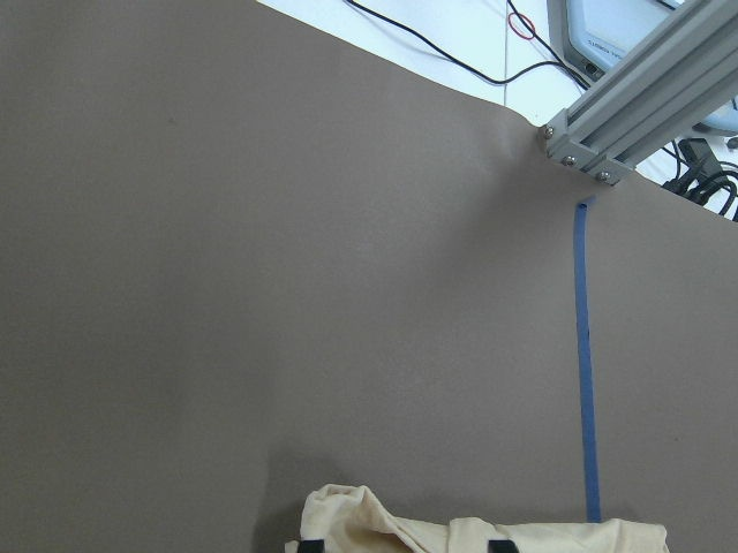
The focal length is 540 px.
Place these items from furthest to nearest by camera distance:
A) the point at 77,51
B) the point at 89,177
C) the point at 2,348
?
1. the point at 77,51
2. the point at 89,177
3. the point at 2,348

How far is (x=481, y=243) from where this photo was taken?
346mm

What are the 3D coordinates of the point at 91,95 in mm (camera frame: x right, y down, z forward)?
(-144, -96, 278)

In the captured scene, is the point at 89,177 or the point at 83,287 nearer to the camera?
the point at 83,287

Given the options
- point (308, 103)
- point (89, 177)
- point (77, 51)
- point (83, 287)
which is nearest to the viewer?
point (83, 287)

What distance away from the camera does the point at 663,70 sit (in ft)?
1.06

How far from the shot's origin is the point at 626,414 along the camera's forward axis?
339 mm

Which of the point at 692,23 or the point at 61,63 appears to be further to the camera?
the point at 692,23

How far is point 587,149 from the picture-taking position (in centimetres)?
38.7

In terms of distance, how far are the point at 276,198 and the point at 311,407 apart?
11.6 centimetres

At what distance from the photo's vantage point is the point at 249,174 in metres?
0.30

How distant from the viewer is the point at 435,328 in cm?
30.6

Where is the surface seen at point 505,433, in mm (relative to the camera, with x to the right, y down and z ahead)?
(75, 86, 298)

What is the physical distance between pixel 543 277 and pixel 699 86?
0.15 meters

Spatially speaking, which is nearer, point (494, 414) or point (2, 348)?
point (2, 348)

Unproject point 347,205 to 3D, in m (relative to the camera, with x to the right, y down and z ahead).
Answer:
(-0.013, -0.044, 0.316)

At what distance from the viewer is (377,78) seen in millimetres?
368

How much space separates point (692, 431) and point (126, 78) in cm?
41.1

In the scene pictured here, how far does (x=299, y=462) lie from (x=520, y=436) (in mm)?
129

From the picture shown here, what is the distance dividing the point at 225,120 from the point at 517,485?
25.8 cm

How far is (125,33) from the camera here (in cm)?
30.1

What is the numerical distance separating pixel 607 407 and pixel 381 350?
0.511ft

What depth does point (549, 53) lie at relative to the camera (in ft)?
2.17
